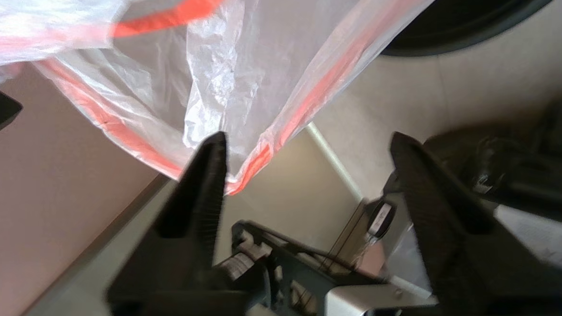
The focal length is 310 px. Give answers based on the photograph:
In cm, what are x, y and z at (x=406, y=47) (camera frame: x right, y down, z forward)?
(9.9, -8.8, 23.9)

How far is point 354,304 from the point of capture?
35.9 centimetres

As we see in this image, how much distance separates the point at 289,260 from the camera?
451mm

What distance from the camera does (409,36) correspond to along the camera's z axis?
0.239m

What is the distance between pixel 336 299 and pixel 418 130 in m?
0.432

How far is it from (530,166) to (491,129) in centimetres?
21.2

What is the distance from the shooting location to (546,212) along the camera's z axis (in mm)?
316

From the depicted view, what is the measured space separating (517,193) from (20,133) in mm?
630

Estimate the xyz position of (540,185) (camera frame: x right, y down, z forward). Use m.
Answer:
(0.286, 0.031, 0.331)

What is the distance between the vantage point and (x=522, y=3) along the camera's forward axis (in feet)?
0.566

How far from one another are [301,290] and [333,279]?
0.067m

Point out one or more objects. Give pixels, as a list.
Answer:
- new bag (227, 78)

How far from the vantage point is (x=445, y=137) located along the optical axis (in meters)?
0.617

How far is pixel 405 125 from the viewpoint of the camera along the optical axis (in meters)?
0.675

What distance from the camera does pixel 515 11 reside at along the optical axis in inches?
6.93
